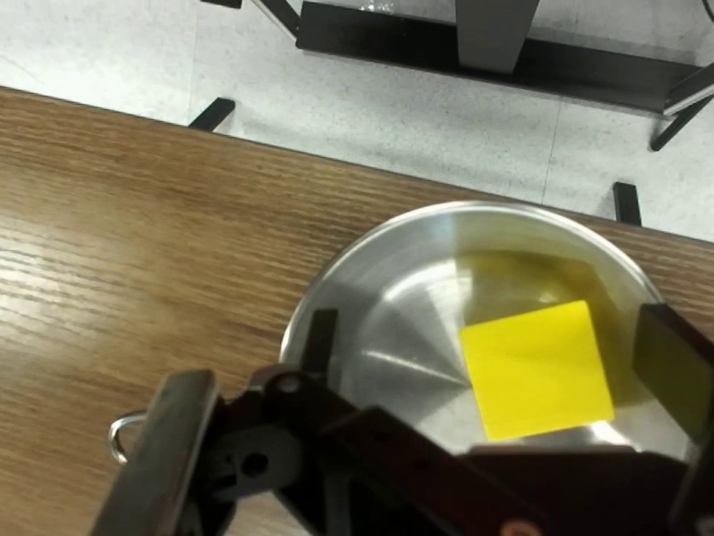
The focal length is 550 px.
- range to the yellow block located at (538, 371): 0.170 m
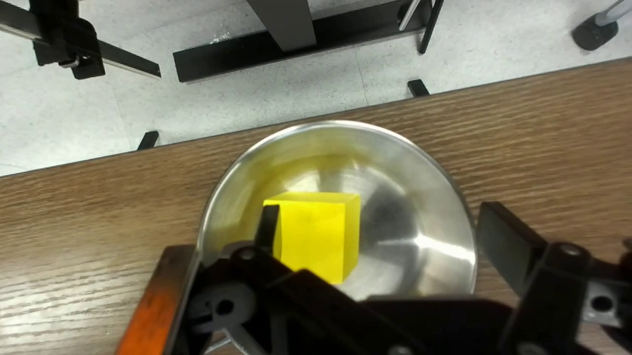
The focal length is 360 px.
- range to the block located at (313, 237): 0.172 m
